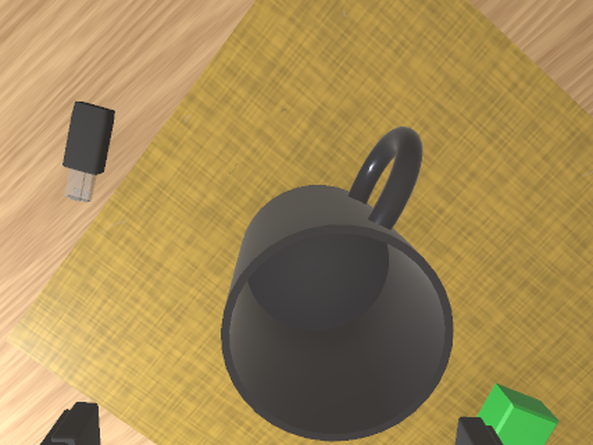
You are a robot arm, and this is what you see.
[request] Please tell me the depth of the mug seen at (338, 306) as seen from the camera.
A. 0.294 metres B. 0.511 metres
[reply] A.
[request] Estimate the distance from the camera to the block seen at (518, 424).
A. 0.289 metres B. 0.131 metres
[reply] A.
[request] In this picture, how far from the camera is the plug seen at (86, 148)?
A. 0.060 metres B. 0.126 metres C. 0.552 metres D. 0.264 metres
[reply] D.
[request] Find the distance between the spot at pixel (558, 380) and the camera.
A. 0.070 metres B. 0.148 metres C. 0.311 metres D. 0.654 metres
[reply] C.
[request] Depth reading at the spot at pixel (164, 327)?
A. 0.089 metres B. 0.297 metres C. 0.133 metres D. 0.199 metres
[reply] B.
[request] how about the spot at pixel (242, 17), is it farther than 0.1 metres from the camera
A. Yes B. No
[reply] A.
